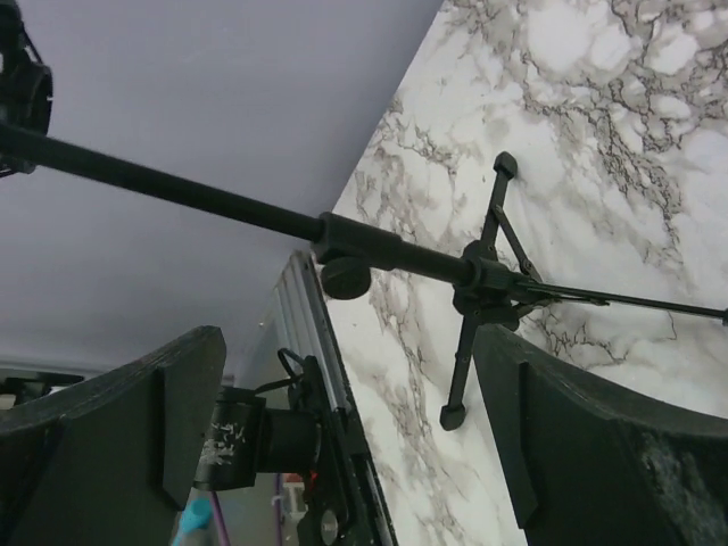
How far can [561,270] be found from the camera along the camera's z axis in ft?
0.887

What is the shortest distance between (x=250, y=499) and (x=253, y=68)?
54.4cm

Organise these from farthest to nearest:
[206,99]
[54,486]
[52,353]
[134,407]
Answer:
[52,353] > [206,99] > [134,407] > [54,486]

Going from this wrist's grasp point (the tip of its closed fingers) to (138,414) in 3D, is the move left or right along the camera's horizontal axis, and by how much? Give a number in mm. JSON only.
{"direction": "left", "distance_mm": 41}

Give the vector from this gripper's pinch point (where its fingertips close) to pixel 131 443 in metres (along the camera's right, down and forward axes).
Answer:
(-0.041, 0.014, -0.061)

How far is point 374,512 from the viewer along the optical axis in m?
0.375

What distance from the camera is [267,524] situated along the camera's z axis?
21.00 inches

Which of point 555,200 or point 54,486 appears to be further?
point 555,200

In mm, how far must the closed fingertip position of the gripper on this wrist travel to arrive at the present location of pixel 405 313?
254

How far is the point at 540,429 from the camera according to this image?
0.308 ft

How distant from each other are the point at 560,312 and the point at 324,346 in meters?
0.320

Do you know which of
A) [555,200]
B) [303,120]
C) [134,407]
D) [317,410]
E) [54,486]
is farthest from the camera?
[303,120]

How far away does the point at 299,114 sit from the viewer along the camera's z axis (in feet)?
1.787

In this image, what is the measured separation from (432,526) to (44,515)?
0.985ft

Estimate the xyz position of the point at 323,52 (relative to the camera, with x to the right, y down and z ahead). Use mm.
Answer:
(-50, -255, 509)

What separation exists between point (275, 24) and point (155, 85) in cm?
14.8

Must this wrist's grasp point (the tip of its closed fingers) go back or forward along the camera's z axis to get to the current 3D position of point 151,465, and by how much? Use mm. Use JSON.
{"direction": "back", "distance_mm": 52}

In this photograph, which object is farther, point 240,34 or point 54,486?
point 240,34

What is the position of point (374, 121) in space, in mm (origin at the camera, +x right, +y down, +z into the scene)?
(10, -197, 571)

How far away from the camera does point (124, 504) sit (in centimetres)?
8.6

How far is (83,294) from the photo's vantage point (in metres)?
0.619

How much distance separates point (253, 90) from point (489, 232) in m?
0.373

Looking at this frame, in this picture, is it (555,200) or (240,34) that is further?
(240,34)

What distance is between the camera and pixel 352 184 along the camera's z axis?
0.556 meters

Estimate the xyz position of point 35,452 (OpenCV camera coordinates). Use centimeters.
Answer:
(-4.8, 2.5, 6.3)

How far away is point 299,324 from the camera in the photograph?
59.5 cm

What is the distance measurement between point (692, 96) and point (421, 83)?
284mm
